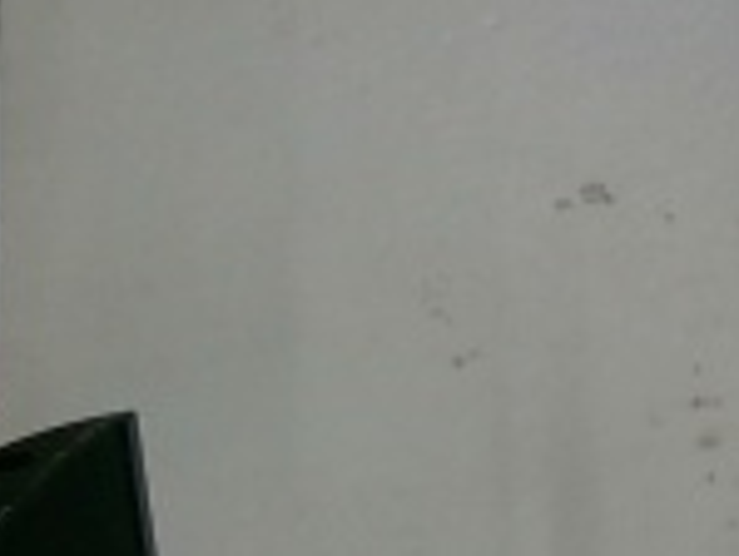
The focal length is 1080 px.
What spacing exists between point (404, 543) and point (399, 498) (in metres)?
0.012

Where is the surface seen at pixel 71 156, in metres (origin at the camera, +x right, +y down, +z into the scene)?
(-0.079, -0.032, 0.317)

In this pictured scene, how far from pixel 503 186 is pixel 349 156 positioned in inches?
1.71

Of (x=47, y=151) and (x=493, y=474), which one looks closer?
(x=493, y=474)

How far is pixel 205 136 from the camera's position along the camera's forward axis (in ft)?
1.034

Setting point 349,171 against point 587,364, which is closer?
point 587,364

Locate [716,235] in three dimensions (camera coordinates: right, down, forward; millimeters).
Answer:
(96, -12, 289)

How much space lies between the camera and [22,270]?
0.308m

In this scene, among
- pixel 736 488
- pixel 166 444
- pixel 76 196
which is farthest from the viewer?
pixel 76 196

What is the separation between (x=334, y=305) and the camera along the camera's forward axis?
29.5 centimetres

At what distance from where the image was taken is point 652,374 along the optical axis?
27.9 centimetres

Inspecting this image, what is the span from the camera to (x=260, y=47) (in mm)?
323

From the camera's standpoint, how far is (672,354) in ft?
0.919

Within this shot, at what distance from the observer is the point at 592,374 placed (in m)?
0.281

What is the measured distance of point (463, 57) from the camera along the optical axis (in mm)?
315

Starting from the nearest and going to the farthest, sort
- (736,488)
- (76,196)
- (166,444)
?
(736,488)
(166,444)
(76,196)

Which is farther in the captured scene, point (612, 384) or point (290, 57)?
point (290, 57)

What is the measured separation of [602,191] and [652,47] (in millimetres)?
48

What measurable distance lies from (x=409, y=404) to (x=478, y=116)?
0.278ft

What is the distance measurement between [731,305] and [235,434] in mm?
136

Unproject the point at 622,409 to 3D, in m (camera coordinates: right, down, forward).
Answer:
(0.067, 0.035, 0.277)

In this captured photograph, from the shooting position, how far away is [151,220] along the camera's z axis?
1.013ft

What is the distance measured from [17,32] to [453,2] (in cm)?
12.3
